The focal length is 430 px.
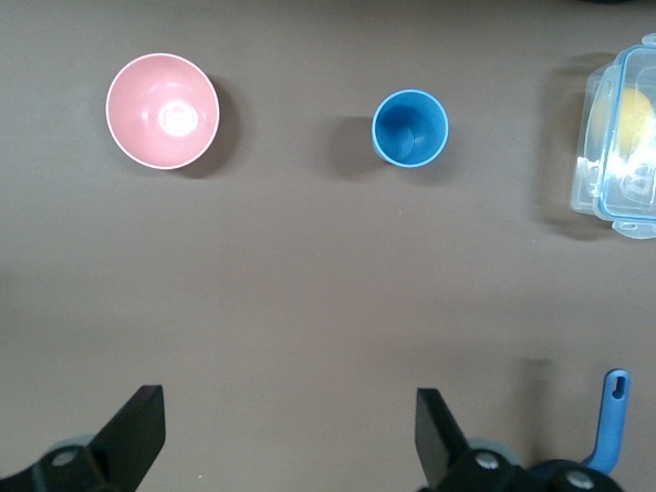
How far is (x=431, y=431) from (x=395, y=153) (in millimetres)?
472

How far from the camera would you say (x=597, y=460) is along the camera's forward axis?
53.6cm

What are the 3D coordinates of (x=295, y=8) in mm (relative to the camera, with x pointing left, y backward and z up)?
(41, -544, 306)

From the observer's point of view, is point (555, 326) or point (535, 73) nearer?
point (535, 73)

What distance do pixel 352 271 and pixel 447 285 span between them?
0.436 ft

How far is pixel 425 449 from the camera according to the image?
0.445 ft

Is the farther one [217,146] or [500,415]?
[500,415]

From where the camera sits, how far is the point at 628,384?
51.5 centimetres

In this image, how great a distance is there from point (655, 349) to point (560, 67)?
41.6cm

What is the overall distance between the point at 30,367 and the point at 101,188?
10.84 inches

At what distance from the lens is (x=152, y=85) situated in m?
0.527

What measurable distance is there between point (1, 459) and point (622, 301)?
2.986 ft

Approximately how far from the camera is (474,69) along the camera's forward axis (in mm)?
558

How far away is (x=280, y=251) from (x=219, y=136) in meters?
0.172

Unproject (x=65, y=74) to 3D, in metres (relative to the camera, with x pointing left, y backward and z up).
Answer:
(0.343, -0.548, 0.224)

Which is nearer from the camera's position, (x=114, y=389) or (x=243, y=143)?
(x=243, y=143)

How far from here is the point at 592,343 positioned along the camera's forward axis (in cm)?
60.5

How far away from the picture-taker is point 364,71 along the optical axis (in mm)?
555

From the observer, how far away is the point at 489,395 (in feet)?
2.005

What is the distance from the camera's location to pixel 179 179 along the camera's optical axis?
567 mm

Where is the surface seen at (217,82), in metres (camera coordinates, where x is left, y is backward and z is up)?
(0.144, -0.553, 0.214)
